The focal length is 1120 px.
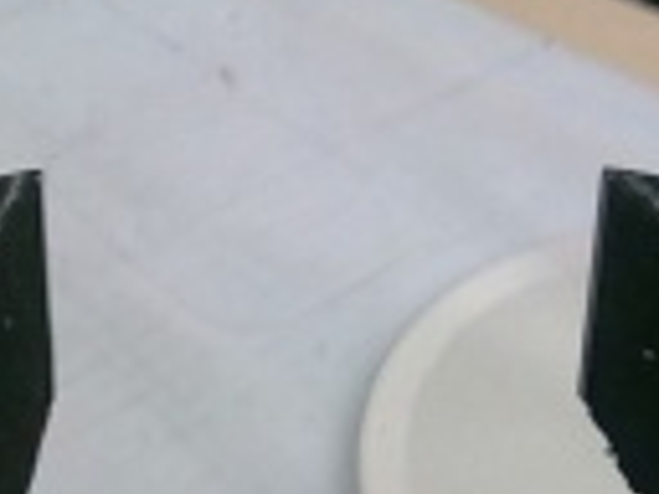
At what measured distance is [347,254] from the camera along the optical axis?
393mm

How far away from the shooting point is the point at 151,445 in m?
0.328

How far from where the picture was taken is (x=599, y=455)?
0.316 m

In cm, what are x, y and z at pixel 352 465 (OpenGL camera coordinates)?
(0.6, -6.2, -32.0)

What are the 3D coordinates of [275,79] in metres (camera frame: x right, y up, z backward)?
(-0.025, 0.074, -0.491)

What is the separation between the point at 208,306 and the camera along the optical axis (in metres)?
0.375

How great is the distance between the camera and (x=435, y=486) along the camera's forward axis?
309 millimetres

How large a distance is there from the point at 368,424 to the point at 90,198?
162 mm

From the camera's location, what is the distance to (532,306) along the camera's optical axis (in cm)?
36.6

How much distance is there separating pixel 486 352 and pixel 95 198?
0.166 m

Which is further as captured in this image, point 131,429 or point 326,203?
point 326,203

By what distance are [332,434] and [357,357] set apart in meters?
0.032

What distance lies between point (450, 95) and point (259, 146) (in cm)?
8.5

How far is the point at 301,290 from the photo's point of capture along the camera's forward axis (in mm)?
379

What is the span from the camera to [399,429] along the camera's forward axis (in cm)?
32.5

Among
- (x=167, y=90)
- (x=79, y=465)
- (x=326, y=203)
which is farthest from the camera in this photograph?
(x=167, y=90)

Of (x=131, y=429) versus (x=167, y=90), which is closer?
(x=131, y=429)

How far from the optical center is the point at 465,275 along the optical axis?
383mm

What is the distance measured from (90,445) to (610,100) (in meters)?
0.258

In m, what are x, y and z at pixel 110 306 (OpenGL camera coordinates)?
(-0.075, -0.020, -0.376)

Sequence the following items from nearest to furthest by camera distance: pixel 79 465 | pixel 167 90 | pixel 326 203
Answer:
pixel 79 465 → pixel 326 203 → pixel 167 90

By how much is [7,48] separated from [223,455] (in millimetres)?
280

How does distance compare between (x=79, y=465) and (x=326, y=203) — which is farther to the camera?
(x=326, y=203)
